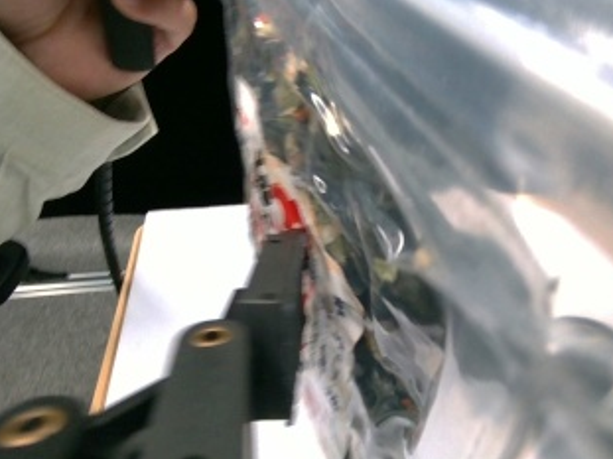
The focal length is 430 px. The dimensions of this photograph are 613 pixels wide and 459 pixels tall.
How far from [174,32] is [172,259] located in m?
0.24

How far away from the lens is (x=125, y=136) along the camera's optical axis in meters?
0.27

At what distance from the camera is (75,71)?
0.764ft

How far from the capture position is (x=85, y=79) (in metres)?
0.24

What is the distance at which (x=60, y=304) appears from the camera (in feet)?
4.39

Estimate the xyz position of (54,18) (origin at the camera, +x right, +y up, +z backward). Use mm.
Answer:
(-121, 102, -214)

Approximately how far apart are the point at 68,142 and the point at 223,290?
0.19 meters

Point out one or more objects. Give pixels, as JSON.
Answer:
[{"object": "bag", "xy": [509, 241]}]

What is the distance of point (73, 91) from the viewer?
243 millimetres

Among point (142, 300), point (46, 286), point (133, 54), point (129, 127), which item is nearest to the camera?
point (133, 54)

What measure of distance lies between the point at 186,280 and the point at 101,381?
110 millimetres

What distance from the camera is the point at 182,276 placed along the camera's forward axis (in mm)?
405

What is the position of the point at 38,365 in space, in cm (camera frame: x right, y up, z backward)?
(-71.0, -36.2, -117.7)

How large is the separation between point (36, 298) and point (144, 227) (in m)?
1.12

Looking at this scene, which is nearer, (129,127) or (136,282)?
(129,127)

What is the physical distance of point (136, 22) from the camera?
0.22 meters

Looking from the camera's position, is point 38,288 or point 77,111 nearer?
point 77,111

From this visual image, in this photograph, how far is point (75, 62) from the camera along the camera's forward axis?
229mm
